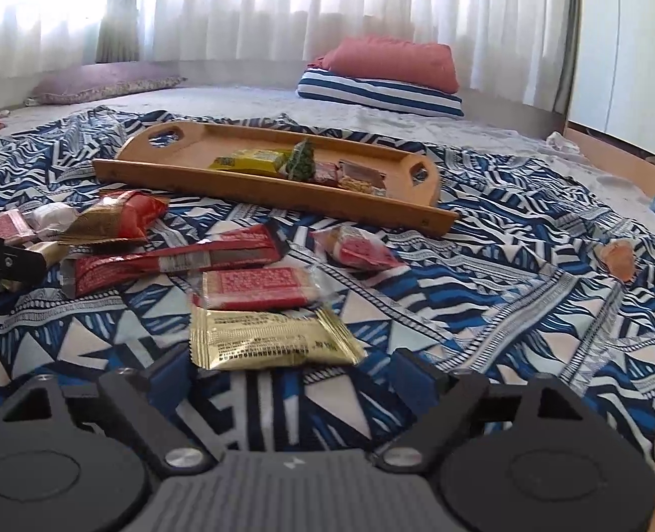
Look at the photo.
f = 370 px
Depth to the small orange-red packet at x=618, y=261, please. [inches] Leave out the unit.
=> 12
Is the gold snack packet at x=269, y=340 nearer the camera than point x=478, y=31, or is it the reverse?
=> gold snack packet at x=269, y=340
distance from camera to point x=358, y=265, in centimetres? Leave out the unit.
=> 25
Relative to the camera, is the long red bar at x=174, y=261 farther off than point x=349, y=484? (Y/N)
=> Y
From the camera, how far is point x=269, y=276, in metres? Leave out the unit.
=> 0.23
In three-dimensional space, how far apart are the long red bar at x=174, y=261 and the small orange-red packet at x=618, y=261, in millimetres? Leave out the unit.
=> 425
